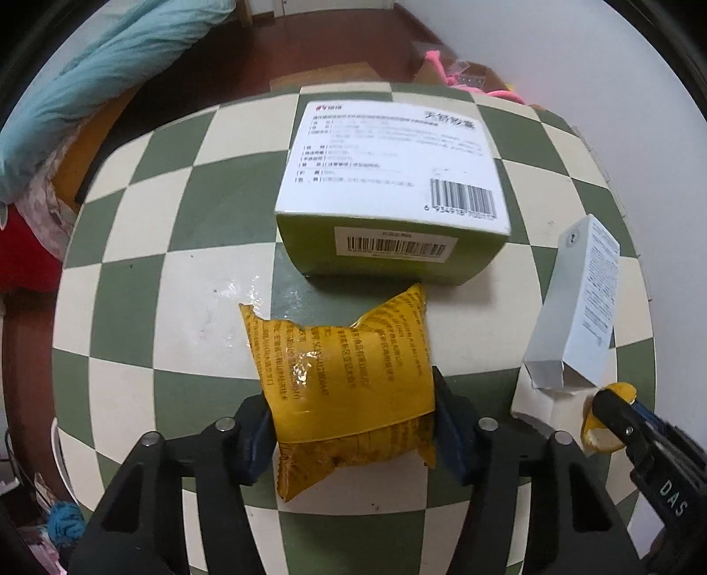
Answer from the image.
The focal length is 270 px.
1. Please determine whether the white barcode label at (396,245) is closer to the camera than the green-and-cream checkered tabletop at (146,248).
yes
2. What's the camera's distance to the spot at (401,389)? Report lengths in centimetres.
Roughly 9.2 centimetres from the viewpoint.
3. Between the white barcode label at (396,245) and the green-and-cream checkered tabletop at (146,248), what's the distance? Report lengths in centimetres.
Straight line: 17.2 centimetres.
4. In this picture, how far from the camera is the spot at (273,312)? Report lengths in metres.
The depth is 0.138 metres.
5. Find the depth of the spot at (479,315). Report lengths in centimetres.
Maybe 13.8 centimetres.
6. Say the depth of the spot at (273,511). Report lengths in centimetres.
Depth: 11.0 centimetres.
